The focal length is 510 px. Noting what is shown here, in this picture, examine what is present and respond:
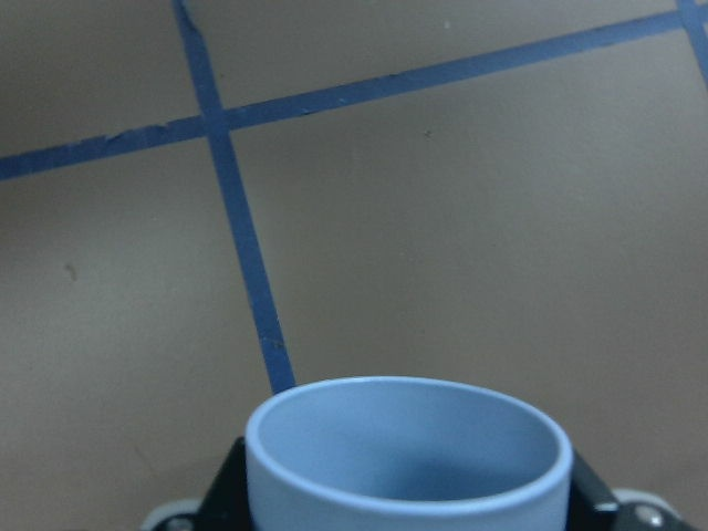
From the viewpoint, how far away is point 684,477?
0.741ft

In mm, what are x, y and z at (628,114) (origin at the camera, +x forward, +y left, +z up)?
(243, -130, 72)

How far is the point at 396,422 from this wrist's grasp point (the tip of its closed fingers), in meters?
0.012

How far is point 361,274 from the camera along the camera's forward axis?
223 mm

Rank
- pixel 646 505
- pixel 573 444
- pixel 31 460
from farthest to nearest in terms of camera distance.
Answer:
1. pixel 573 444
2. pixel 31 460
3. pixel 646 505

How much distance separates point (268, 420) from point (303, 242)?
0.086m

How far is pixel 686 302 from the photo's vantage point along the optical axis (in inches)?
9.25

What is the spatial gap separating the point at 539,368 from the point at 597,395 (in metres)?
0.029

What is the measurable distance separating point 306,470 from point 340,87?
16.1 cm

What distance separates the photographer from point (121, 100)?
0.728 ft

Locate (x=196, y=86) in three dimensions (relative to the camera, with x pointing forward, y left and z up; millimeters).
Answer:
(225, 70, 79)

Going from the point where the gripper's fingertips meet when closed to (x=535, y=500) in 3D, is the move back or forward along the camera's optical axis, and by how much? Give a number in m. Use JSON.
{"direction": "back", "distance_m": 0.047}

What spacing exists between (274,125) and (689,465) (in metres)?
0.238

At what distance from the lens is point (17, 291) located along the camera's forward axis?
0.686ft

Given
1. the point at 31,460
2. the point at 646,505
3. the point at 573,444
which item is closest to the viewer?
the point at 646,505

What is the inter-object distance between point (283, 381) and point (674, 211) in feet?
0.640

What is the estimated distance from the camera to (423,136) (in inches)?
9.15

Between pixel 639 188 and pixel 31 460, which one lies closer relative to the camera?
pixel 31 460

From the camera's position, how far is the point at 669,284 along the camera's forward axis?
235 millimetres

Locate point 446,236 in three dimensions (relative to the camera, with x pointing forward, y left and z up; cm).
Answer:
(22.8, -4.0, 1.4)

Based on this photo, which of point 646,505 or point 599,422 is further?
point 599,422

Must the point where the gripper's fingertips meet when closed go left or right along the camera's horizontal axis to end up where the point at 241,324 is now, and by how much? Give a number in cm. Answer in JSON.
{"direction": "left", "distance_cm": 6.0}

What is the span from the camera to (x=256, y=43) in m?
0.230

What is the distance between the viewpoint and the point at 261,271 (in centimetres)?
21.9

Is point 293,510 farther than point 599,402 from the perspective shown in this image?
No

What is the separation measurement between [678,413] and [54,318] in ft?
0.892

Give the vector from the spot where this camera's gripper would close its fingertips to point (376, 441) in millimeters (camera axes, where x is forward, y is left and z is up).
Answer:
(8, 5, 0)
